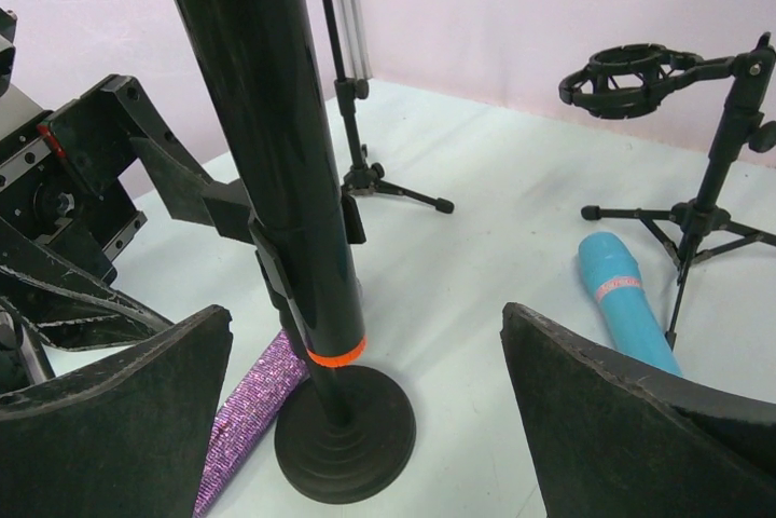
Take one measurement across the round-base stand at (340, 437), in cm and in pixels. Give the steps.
Actual span ≈ 10.7 cm
Edge pixels: (277, 458), (413, 414)
Apparent span = sqrt((413 - 277)^2 + (458 - 414)^2) = 143 px
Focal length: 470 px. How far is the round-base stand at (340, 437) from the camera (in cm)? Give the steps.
Depth = focal length * actual span / apparent span = 470 * 10.7 / 143 = 35.2 cm
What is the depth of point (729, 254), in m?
0.434
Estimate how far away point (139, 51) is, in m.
0.688
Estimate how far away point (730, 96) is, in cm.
32.4
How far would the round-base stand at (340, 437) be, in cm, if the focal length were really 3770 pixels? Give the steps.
Depth = focal length * actual span / apparent span = 3770 * 10.7 / 143 = 282.1 cm
